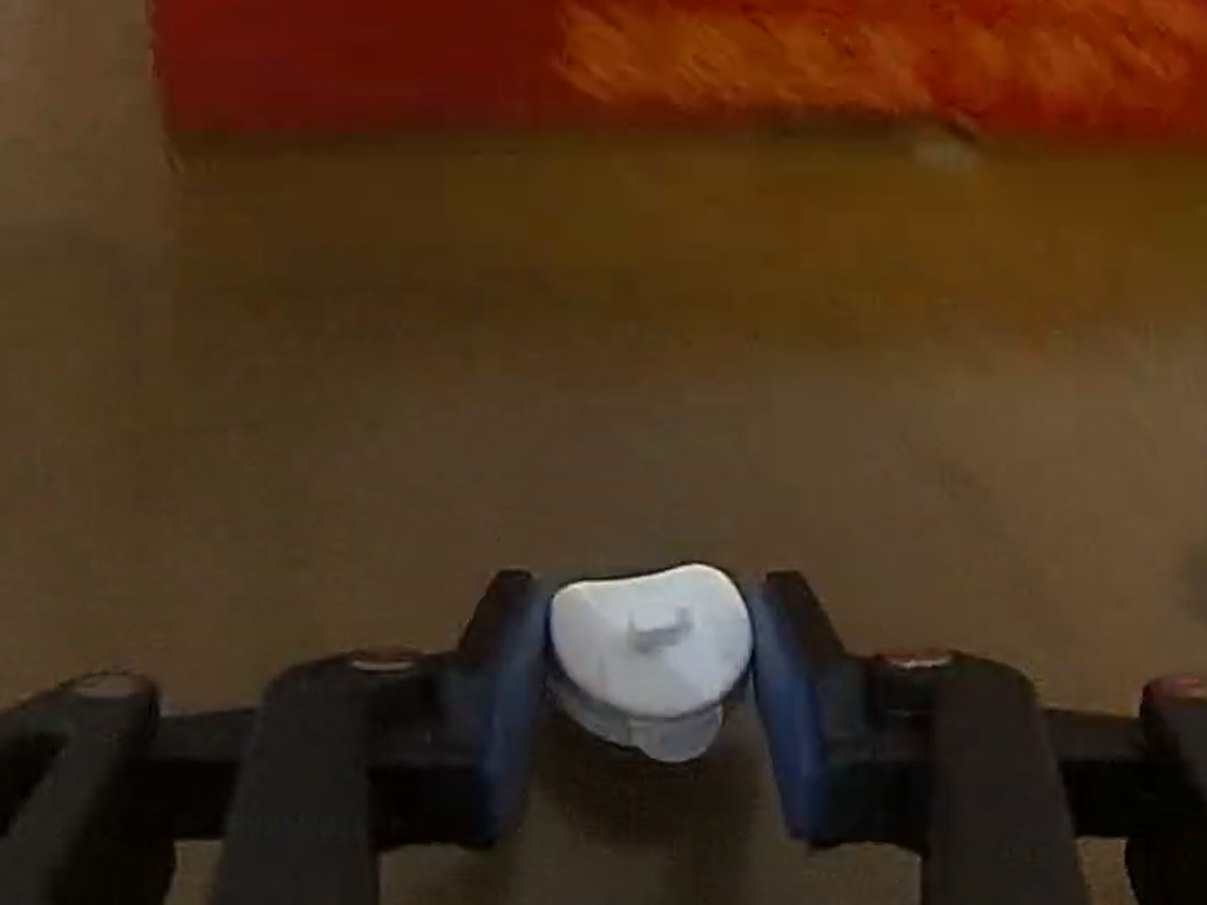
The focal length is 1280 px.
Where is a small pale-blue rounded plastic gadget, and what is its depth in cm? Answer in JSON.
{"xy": [650, 651], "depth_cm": 14.0}
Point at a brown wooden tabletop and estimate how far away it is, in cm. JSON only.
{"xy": [326, 379], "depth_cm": 21.3}
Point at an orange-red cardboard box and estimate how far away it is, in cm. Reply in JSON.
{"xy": [752, 4], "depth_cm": 26.1}
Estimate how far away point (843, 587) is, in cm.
19.4
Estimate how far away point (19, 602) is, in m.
0.17
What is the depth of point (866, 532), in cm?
20.4
